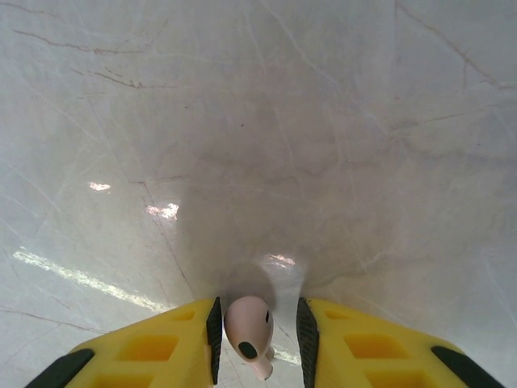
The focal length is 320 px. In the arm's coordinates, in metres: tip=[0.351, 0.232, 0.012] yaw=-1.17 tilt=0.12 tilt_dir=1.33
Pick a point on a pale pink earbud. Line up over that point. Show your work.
Pale pink earbud: pixel (248, 324)
Where the gripper would land: (259, 314)
Gap right in the image ≈ -0.002 m
Gap up in the image ≈ 0.002 m
Image right, in the arm's axes = (cos(yaw), sin(yaw)) = (cos(-1.17), sin(-1.17)) = (0.390, -0.921)
Image up, in the arm's axes = (-sin(yaw), cos(yaw)) = (0.921, 0.390)
Move = gap right × image right + gap up × image up = -0.002 × (0.390, -0.921) + 0.002 × (0.921, 0.390) = (0.001, 0.003) m
New position = tip + move = (0.351, 0.232) + (0.001, 0.003) = (0.352, 0.235) m
Length of the move = √(0.001² + 0.003²) = 0.003 m
Lined up already (within 0.02 m)? 0.003 < 0.02, so yes
